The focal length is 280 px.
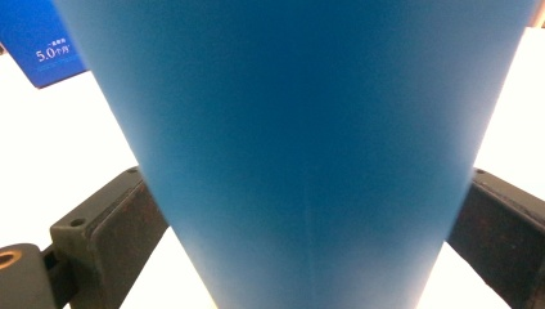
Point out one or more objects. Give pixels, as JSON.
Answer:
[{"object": "bottle", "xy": [302, 160]}]

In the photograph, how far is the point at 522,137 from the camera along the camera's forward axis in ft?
0.54

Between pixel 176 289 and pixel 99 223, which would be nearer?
pixel 99 223

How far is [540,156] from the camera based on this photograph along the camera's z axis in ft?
0.49

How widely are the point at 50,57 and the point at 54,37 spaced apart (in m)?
0.02

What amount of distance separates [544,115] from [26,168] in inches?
13.99

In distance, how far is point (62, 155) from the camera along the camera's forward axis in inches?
8.29

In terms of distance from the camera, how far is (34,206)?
0.17 m

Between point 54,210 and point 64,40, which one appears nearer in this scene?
point 54,210

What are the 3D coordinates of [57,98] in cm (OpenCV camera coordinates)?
(-22.7, -5.9, 29.3)

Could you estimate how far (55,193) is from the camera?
0.586 ft

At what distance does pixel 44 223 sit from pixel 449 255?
0.687ft

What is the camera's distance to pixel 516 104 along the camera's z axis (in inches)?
7.34

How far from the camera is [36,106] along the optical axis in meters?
0.28

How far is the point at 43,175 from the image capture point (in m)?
0.19

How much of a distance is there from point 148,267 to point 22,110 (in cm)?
26.6

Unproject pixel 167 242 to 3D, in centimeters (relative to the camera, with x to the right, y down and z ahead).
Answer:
(-5.2, 4.4, 13.9)

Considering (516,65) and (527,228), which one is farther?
(516,65)
